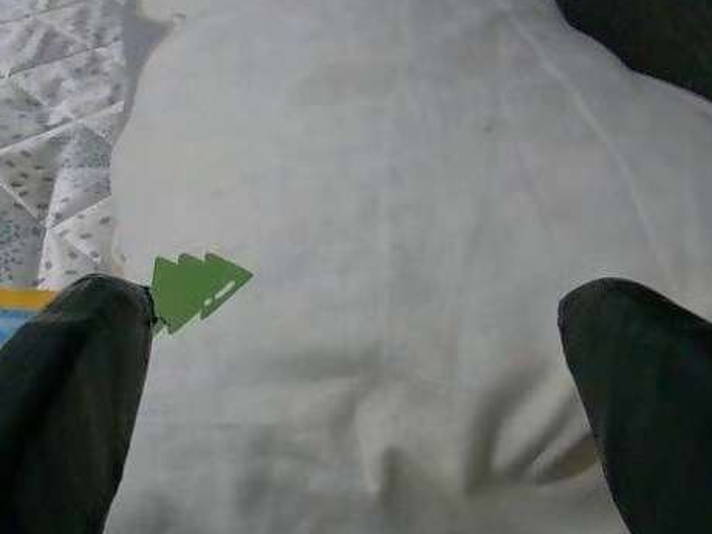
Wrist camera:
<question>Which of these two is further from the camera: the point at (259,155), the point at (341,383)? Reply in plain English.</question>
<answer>Of the point at (259,155) and the point at (341,383), the one sitting further away is the point at (259,155).</answer>
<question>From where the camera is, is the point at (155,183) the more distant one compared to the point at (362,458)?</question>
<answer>yes</answer>
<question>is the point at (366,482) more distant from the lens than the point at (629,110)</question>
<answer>no</answer>
